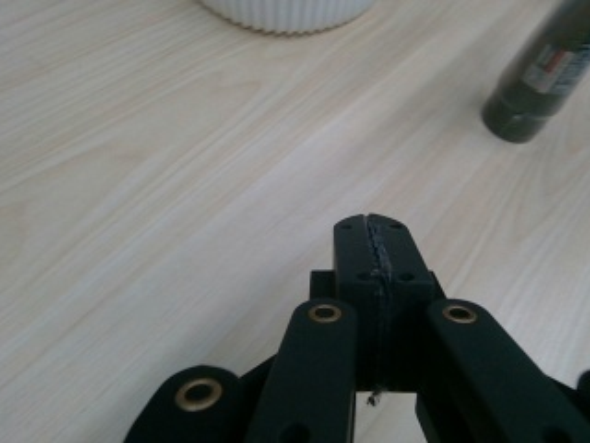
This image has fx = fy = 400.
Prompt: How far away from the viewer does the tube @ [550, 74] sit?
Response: 19cm.

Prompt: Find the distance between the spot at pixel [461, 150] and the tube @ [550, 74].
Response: 6cm.

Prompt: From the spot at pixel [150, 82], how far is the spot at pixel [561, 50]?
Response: 22cm.

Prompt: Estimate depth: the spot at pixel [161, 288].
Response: 17cm.

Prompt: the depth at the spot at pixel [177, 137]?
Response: 21cm.

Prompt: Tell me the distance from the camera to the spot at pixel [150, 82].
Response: 23cm.

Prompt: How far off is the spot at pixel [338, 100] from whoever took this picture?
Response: 24cm.

